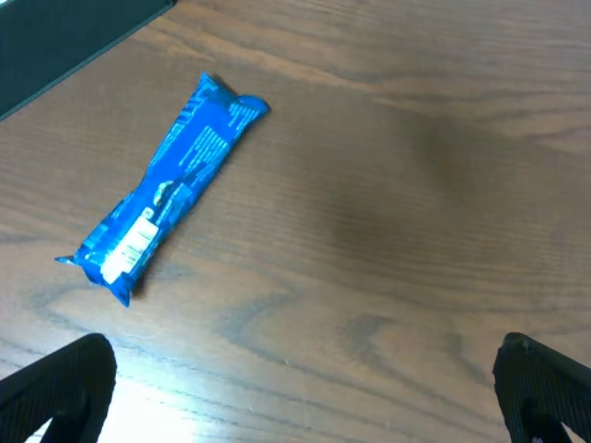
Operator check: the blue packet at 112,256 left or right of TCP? Going by the photo, left.
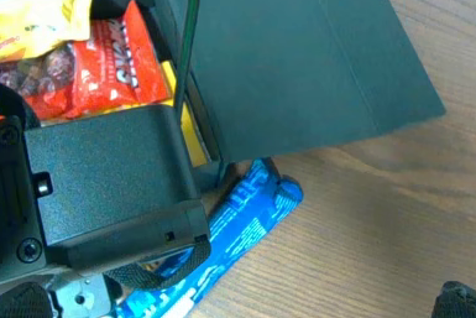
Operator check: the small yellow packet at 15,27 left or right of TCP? Going by the photo, left.
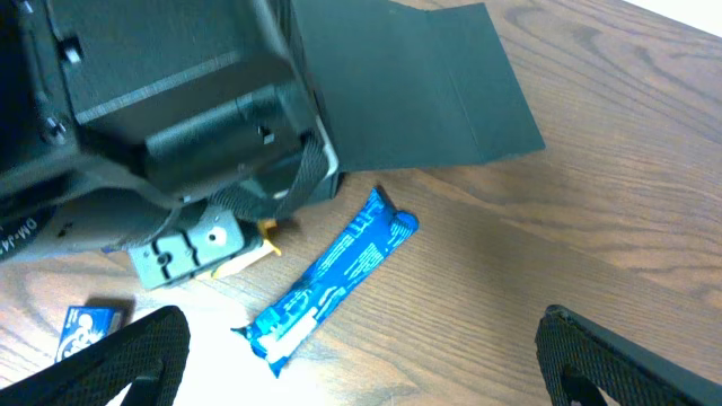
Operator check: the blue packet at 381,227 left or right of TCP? Going by the photo, right.
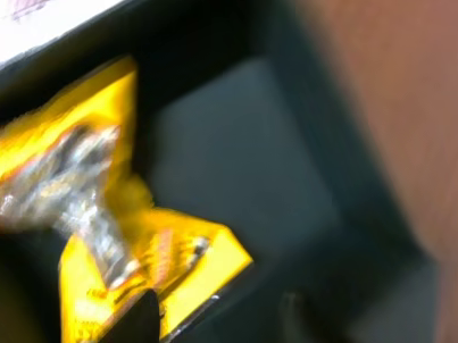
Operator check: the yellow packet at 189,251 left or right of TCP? Going by the photo, left.
